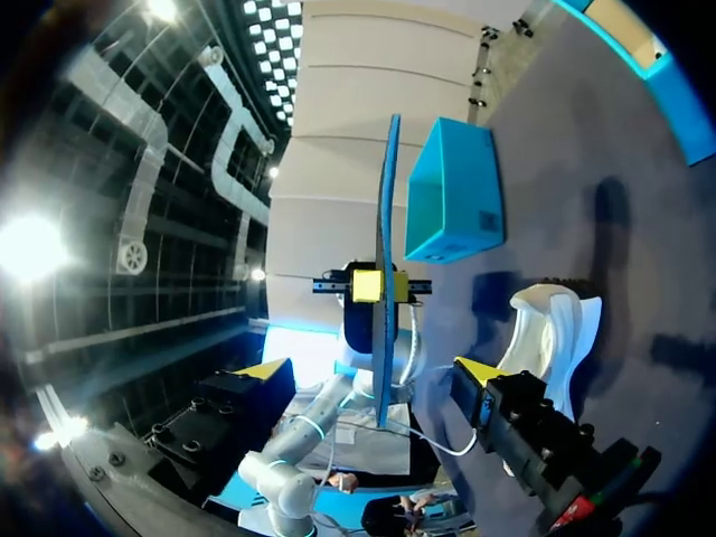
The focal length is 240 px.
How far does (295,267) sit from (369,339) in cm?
183.4

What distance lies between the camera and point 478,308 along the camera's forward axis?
529 millimetres

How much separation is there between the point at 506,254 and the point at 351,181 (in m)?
1.72

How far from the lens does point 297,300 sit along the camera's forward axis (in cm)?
204.3

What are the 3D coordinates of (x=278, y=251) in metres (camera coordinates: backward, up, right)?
(-1.938, 0.209, -0.841)

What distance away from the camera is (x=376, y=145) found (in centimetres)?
205.5

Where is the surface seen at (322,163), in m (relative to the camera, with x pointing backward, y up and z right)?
(-1.933, 1.006, -0.465)

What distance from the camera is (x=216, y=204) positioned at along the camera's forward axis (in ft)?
14.35

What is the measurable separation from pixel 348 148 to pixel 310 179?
0.51m

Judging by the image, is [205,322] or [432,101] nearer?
[432,101]

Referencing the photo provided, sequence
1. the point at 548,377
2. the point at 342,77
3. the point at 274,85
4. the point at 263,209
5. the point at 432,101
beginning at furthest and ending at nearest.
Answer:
the point at 263,209 → the point at 274,85 → the point at 432,101 → the point at 342,77 → the point at 548,377

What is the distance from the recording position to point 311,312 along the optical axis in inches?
81.41

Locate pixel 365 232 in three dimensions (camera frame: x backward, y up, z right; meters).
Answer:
(-1.925, 0.354, -0.073)

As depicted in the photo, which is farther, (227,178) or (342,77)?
(227,178)

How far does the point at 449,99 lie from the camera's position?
1.82 m

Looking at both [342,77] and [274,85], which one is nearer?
[342,77]

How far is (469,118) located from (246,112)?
5.24 m

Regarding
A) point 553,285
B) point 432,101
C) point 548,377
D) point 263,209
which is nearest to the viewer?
point 548,377

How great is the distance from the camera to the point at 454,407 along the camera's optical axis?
559mm

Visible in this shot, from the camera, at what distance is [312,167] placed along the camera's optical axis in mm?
1911

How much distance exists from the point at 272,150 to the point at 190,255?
348.0 cm

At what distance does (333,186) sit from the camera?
6.144 feet

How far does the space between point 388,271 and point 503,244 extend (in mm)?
384
